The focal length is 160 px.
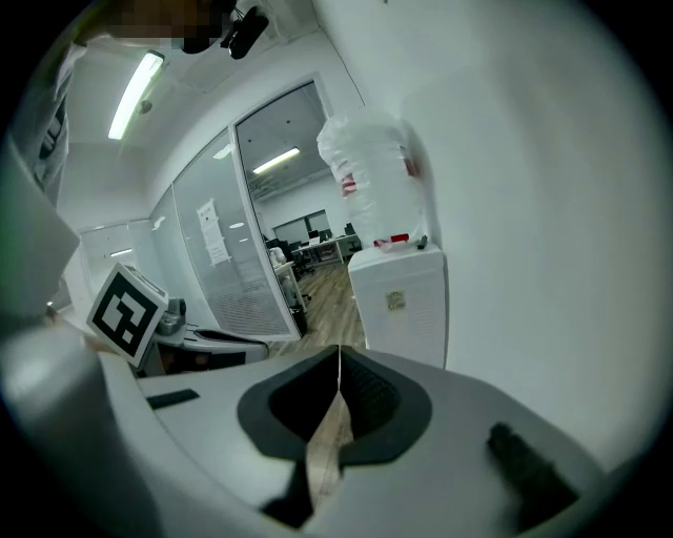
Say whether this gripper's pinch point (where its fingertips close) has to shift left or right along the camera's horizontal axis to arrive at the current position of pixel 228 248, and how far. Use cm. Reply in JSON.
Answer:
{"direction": "left", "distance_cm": 114.6}

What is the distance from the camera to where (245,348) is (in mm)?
148

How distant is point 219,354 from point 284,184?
494.0cm

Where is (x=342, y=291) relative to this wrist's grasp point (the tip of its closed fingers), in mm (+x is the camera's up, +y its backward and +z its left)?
(-310, -2522, -54)

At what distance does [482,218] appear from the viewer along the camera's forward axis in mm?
204

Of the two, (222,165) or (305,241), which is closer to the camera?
(222,165)

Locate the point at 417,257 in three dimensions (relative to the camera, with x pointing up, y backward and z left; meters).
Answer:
(0.033, -0.410, -0.215)

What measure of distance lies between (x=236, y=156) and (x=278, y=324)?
175.4 cm

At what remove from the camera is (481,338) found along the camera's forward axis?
0.837 ft

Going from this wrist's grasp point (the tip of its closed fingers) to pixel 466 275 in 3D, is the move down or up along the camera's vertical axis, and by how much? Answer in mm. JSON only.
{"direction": "up", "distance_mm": 40}

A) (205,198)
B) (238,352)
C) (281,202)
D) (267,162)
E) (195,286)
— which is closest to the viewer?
(238,352)

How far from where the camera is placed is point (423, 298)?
0.441 m

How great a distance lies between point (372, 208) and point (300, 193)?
4.321m

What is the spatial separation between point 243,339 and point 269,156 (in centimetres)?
413.8

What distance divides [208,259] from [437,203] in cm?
217.2

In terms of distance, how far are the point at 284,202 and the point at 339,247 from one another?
6.817 ft

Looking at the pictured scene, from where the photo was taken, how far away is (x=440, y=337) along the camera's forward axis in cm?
46.8

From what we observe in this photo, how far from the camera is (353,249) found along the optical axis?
3.828 m

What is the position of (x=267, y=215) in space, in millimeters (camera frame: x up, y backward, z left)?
(1664, -4515, 2211)

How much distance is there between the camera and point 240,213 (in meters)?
1.314

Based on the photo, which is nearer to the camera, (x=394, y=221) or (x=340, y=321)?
(x=394, y=221)

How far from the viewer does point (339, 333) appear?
5.075 feet

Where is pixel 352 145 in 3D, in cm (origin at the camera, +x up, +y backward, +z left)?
(34.7, -37.6, -3.7)

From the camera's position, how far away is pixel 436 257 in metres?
0.398

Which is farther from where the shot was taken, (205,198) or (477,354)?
(205,198)

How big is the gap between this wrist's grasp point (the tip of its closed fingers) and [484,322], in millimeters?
328

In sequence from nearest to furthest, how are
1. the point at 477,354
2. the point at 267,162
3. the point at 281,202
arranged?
the point at 477,354 → the point at 267,162 → the point at 281,202
